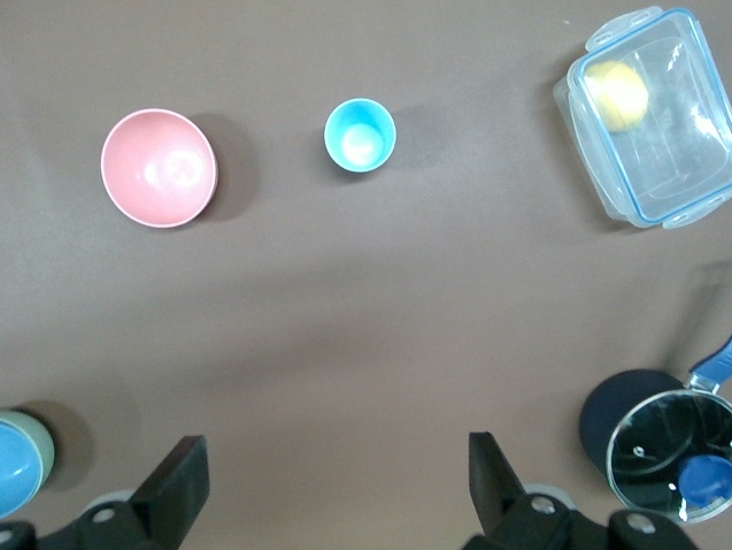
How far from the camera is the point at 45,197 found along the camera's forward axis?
575 millimetres

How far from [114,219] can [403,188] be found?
1.240ft

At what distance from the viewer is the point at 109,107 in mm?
557

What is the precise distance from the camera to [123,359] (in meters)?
0.61

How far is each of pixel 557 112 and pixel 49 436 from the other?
2.656 feet

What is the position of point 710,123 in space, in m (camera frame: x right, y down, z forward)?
(0.386, -0.169, 0.491)

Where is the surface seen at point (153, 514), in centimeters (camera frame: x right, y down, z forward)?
(-5.5, 6.2, 11.3)

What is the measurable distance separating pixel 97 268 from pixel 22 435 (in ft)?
0.76

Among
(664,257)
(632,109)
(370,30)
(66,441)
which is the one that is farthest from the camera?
(66,441)

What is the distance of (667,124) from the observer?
50.6cm

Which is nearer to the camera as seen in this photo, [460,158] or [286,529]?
[460,158]

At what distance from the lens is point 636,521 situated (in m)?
0.09

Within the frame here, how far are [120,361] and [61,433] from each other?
142 mm

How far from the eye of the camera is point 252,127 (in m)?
0.56

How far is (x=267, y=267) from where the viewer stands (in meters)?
0.58

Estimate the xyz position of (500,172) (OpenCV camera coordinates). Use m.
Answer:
(0.170, -0.130, 0.559)

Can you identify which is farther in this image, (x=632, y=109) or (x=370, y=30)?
(x=370, y=30)

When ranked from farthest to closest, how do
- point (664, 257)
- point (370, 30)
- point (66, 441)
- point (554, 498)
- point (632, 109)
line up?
point (66, 441)
point (664, 257)
point (370, 30)
point (632, 109)
point (554, 498)

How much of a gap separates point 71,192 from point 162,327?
0.683 feet

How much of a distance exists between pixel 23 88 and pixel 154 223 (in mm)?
244

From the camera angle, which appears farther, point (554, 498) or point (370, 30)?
point (370, 30)

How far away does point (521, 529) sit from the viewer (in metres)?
0.09

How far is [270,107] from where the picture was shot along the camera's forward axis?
0.55 m
